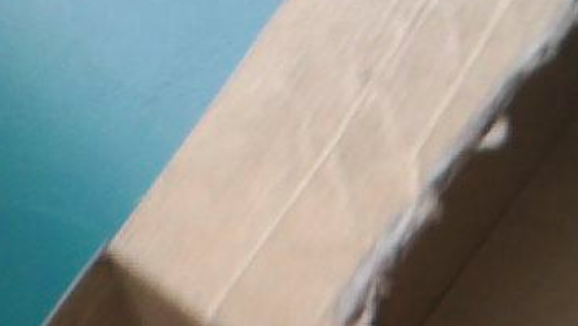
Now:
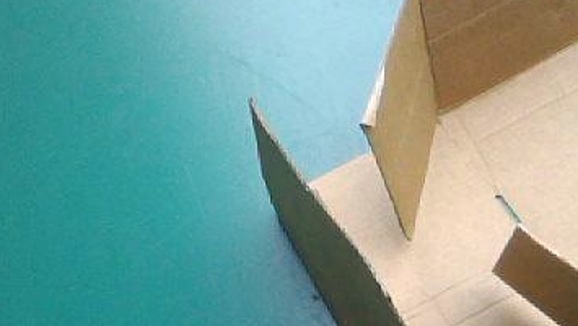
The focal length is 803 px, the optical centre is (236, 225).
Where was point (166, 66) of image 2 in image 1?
out of view
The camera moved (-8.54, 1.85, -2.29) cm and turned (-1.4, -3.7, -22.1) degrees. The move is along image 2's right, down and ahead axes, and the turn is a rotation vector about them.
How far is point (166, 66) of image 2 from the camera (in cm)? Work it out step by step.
Same point in image 1: out of view, so can't triangulate
Estimated depth ≈ 48.9 cm
